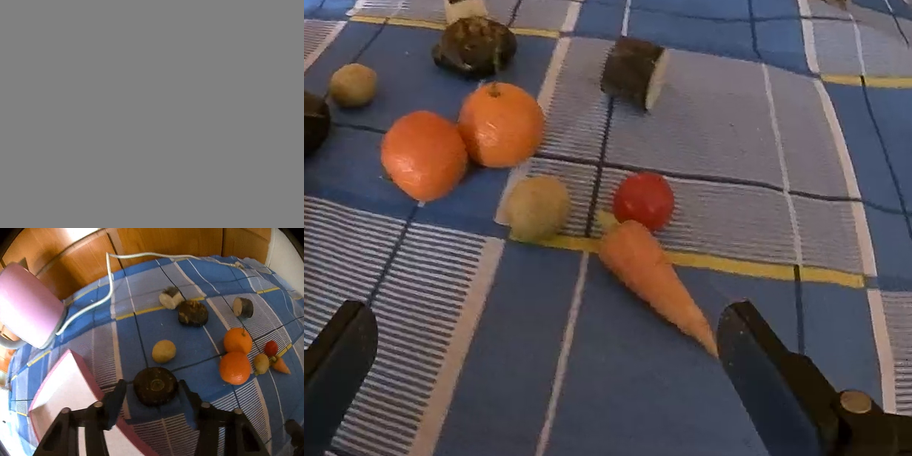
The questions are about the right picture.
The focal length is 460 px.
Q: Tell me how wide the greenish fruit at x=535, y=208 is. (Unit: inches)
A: 1.1 in
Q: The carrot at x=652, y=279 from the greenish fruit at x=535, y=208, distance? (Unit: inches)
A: 2.1 in
